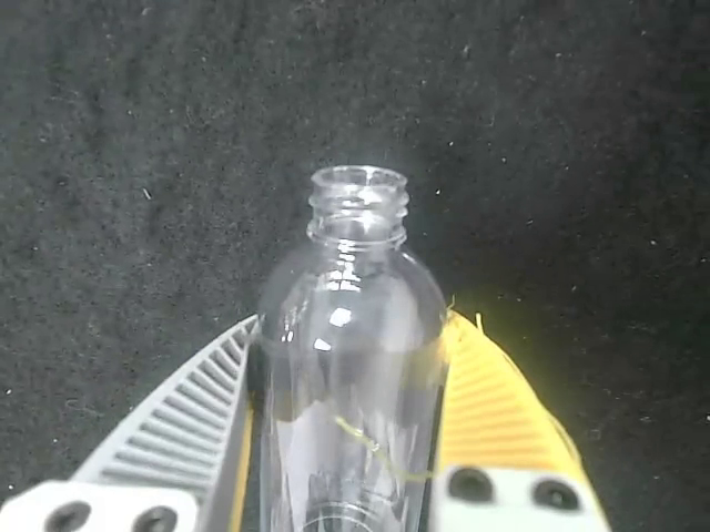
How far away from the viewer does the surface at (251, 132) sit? 14.2 centimetres
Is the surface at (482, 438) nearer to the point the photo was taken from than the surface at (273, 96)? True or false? True
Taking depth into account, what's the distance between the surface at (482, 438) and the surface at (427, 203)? 7.1 centimetres
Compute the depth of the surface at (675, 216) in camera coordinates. 14.1 centimetres
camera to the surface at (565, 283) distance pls 14.7 centimetres
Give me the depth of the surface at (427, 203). 14.3 centimetres
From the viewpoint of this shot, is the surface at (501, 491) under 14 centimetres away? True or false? True
